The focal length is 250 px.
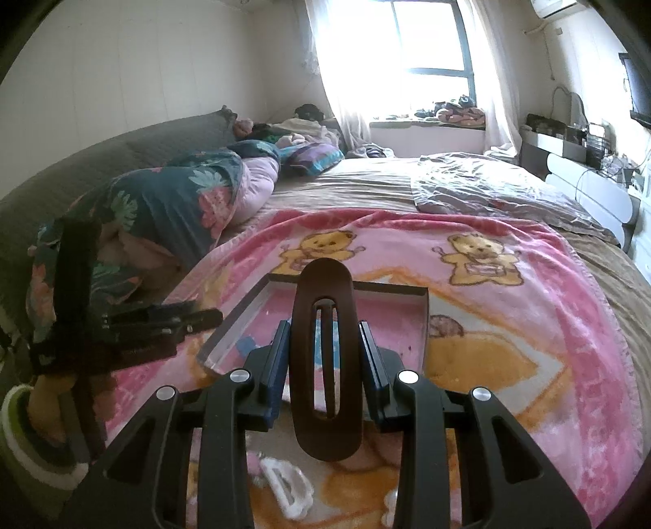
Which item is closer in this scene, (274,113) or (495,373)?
(495,373)

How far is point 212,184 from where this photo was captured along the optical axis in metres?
0.61

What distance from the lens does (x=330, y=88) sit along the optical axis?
2.13 metres

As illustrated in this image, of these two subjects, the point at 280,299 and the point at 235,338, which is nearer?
the point at 235,338

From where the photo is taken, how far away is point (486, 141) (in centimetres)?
199.9

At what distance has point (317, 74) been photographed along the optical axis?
212.2 cm

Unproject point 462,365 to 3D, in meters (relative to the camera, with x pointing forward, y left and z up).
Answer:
(0.278, -0.186, -0.131)

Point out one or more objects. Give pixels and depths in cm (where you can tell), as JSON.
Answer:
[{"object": "long dark brown hair clip", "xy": [326, 366]}, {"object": "floral quilt", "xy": [163, 204], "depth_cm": 48.9}]

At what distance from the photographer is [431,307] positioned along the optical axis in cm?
37.9

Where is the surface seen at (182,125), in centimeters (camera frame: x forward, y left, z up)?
(140.9, 104.0, 104.3)

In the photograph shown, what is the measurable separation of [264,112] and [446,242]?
269.9 centimetres

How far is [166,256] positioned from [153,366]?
1.057 feet

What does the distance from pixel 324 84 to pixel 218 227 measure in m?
2.37

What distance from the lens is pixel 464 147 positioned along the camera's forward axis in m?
2.15

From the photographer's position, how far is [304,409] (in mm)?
94

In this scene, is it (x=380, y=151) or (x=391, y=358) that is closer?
(x=391, y=358)

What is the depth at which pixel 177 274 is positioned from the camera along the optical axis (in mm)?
643

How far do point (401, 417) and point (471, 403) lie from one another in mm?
23
